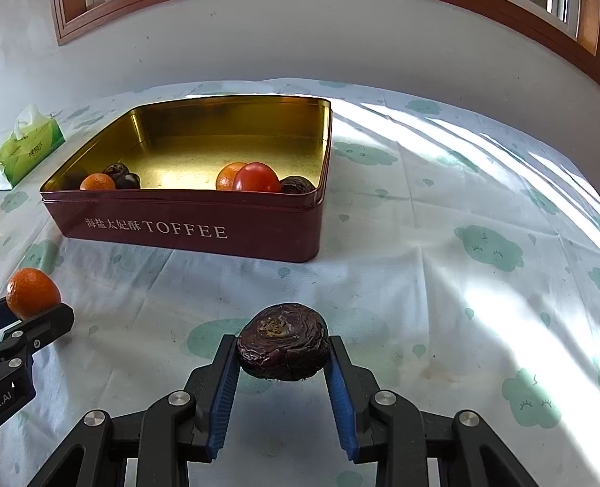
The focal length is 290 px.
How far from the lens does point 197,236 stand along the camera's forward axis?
0.576 ft

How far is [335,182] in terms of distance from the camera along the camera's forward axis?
0.246 m

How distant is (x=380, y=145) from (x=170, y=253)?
0.803 ft

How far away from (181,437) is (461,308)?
168 millimetres

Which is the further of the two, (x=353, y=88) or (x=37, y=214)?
(x=353, y=88)

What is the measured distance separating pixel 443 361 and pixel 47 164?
0.536m

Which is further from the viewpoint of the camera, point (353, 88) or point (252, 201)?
point (353, 88)

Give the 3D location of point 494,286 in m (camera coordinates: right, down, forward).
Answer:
(0.140, 0.027, 0.172)

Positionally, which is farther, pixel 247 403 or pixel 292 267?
pixel 292 267

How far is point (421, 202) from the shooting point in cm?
23.1

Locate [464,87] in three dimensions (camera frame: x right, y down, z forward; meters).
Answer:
(0.370, -0.354, 0.501)

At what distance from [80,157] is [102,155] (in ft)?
0.111

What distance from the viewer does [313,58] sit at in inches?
21.35

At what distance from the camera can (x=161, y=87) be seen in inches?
19.18

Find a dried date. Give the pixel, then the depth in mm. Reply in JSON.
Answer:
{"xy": [281, 341], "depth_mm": 101}

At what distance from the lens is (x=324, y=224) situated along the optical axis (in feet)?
0.682

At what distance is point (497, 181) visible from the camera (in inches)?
10.80

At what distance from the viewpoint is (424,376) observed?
0.131 m
